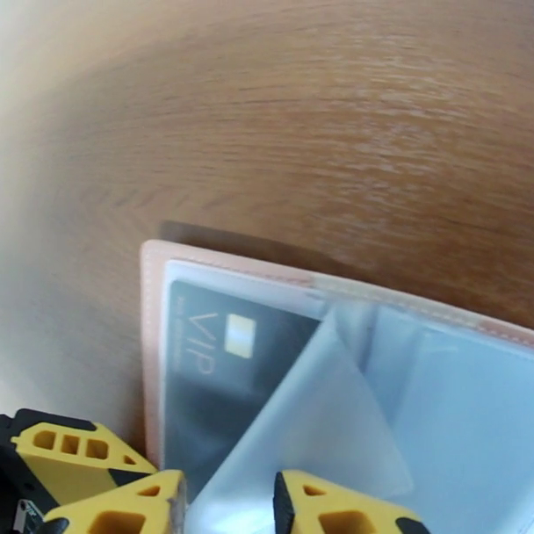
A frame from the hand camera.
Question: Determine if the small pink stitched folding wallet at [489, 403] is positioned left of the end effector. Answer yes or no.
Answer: no

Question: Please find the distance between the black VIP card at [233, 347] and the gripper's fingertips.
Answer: about 0.038 m

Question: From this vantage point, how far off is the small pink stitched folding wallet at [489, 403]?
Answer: about 0.073 m

